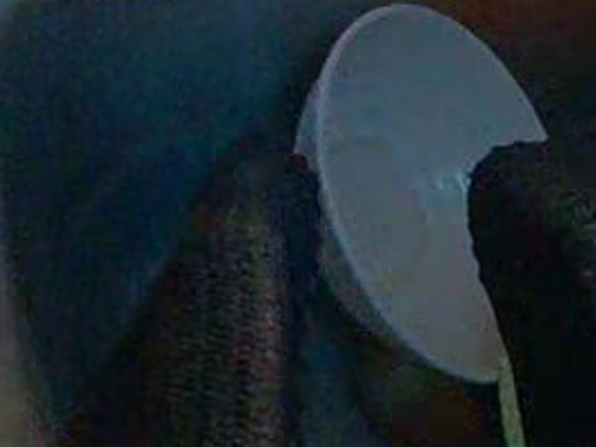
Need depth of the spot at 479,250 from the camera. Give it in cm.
10.0 centimetres
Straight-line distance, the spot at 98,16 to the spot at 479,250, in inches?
9.3 inches
